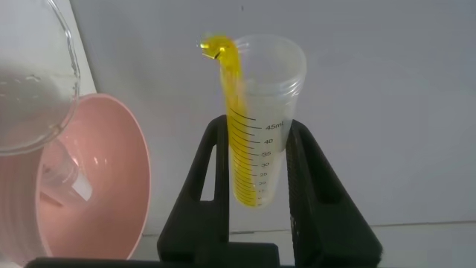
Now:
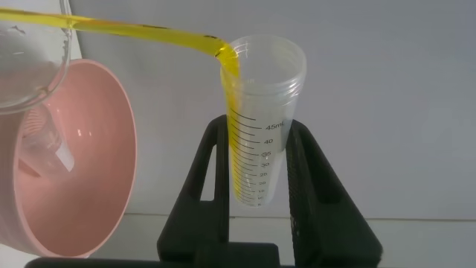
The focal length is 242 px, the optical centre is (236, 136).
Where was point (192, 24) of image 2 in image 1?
[193, 49]
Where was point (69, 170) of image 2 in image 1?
[87, 198]
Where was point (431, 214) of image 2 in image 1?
[460, 217]
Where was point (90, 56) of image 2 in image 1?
[102, 90]
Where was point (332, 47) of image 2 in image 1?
[331, 56]
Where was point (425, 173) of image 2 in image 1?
[446, 174]
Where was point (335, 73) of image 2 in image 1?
[337, 81]
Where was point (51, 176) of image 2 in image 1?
[72, 203]
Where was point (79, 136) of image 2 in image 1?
[96, 164]
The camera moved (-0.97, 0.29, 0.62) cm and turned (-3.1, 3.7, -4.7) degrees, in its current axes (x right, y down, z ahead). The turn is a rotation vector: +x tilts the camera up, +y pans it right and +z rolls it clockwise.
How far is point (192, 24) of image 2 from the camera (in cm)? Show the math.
Match in image 1: (193, 49)
Lens distortion: small
Corrected for the turn = (193, 49) rotated by (3.1, -3.7, 4.7) degrees = (184, 29)
Shift in x = 184 - 192 = -8 px, too small to triangulate
Depth ≈ 26.7 cm
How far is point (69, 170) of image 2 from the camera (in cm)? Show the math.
Match in image 1: (87, 198)
Lens distortion: small
Corrected for the turn = (87, 198) rotated by (3.1, -3.7, 4.7) degrees = (62, 173)
Shift in x = 62 - 69 = -7 px, too small to triangulate
Depth ≈ 21.1 cm
